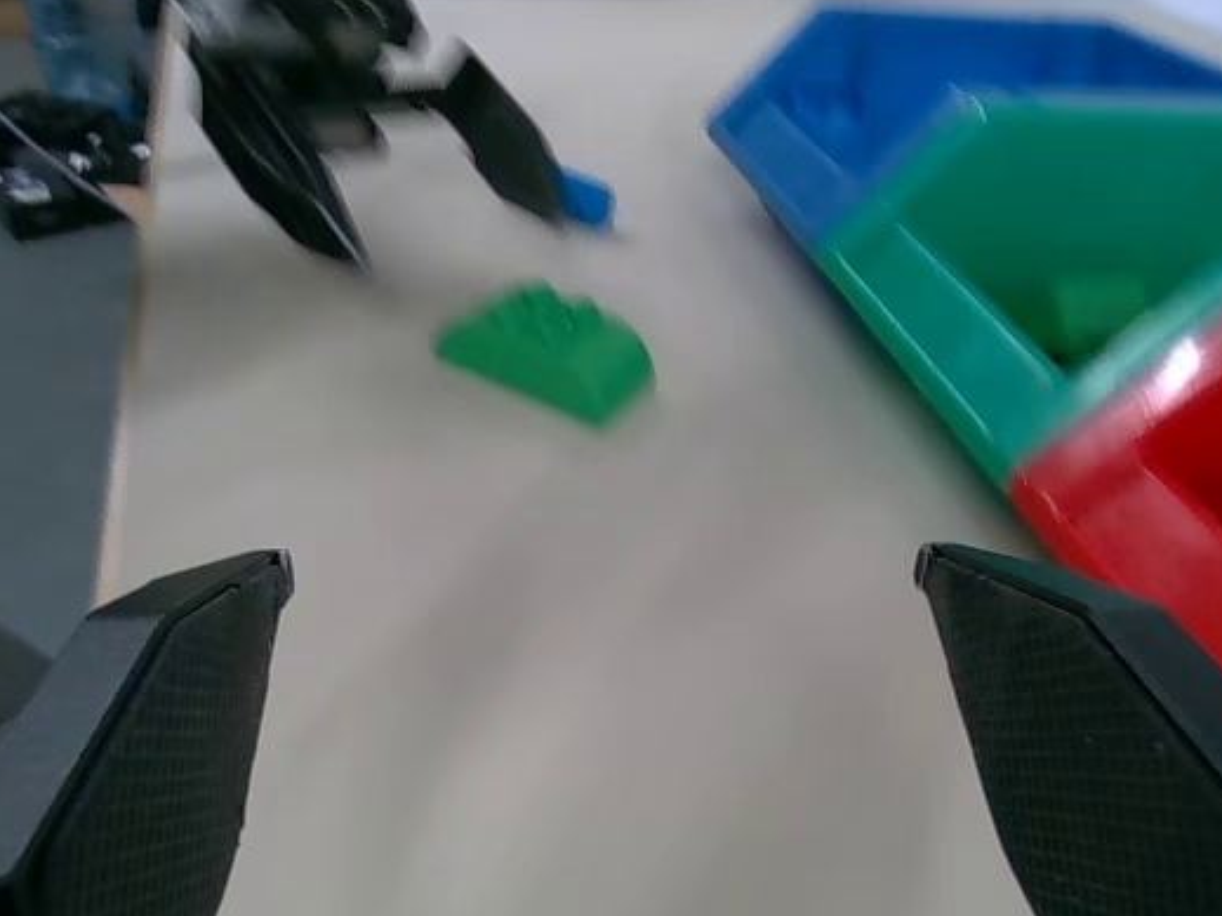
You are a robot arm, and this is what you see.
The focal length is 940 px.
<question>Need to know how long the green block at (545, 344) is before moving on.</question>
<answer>About 5.6 centimetres</answer>
